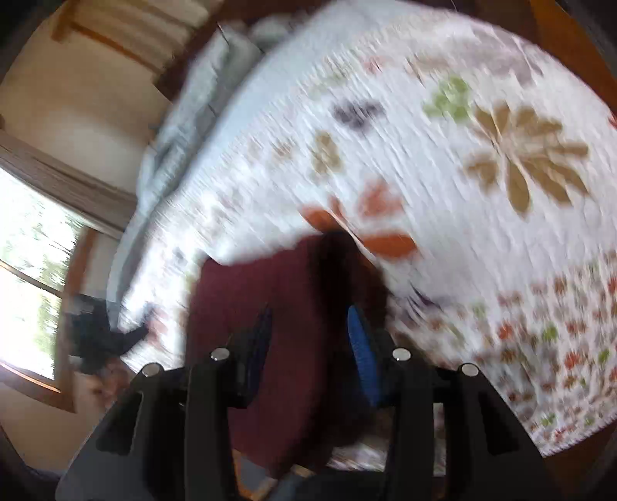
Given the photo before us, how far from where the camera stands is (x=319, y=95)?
40.8 centimetres

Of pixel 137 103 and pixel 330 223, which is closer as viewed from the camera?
pixel 330 223

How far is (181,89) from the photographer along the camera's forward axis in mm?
1439

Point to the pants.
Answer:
(347,262)

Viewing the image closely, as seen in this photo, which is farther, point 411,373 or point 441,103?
point 441,103

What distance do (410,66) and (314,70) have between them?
333mm

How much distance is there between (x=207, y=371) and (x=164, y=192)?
112.0 cm

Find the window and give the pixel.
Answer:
[31, 293]

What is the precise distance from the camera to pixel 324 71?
0.447m

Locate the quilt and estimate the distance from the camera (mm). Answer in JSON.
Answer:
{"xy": [482, 216], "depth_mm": 157}

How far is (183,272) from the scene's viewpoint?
1.892 ft

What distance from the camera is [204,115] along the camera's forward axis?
0.932 meters

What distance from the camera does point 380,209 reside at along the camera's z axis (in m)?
0.232

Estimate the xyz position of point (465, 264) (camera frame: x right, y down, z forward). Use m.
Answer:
(0.123, 0.009, 0.160)

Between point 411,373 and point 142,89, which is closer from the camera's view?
point 411,373

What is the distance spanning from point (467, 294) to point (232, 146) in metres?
0.737

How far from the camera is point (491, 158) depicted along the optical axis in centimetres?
15.9

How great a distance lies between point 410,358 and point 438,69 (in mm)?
371

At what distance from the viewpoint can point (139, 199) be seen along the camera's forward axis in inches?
46.93

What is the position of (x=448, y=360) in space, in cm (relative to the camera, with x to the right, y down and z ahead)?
(10.5, 8.2, 14.5)
